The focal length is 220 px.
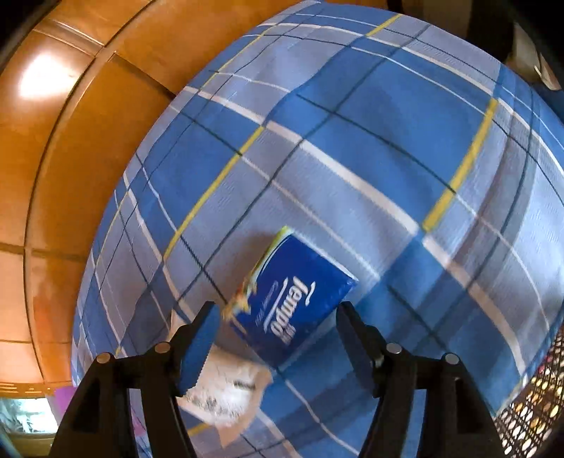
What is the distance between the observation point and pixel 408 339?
11.6cm

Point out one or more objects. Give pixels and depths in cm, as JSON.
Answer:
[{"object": "white packet", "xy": [229, 391], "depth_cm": 14.3}, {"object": "blue tissue pack", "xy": [294, 299], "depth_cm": 13.0}]

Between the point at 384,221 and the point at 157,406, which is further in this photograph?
the point at 384,221

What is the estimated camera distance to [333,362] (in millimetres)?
134

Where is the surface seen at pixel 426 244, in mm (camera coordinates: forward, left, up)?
(122, -102, 1)

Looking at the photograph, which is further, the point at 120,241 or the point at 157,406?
the point at 120,241

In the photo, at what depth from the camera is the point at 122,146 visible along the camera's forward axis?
0.287m

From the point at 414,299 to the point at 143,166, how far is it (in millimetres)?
373

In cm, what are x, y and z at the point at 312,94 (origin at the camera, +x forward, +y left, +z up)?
(17.4, -3.5, 14.9)

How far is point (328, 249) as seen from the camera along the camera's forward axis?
0.496 ft

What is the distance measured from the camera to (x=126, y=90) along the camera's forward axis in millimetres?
217

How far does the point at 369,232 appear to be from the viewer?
141 millimetres

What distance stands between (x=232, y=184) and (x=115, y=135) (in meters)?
0.282

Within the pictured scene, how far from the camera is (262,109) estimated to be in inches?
7.65

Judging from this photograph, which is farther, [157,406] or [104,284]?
[104,284]

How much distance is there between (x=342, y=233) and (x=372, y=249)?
2.4cm

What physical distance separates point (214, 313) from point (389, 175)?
0.149 metres

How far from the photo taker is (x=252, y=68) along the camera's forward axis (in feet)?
0.702
